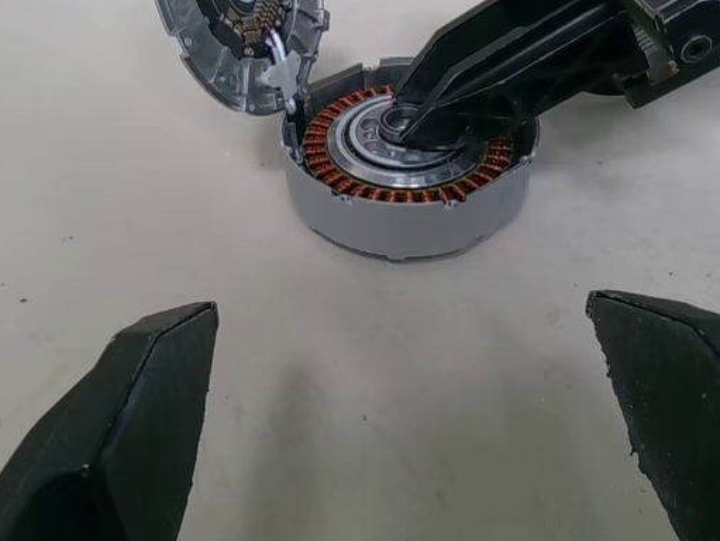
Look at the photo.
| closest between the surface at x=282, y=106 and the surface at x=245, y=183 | the surface at x=282, y=106 |
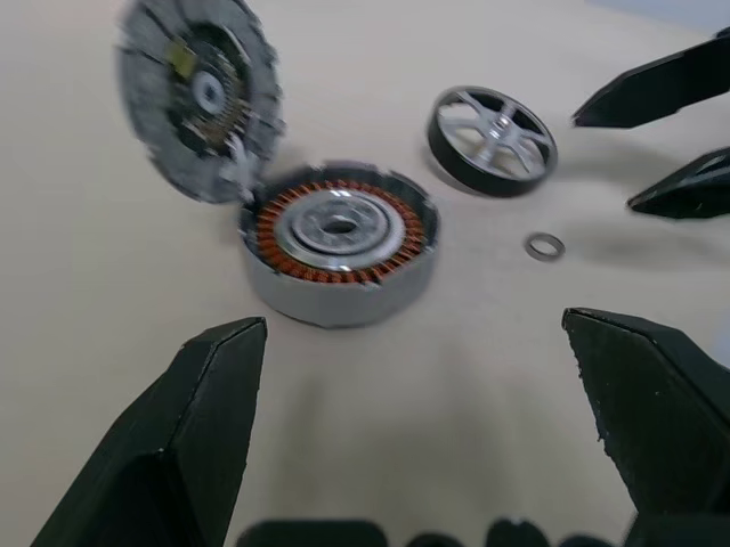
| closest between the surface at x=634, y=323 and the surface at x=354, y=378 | the surface at x=634, y=323 |
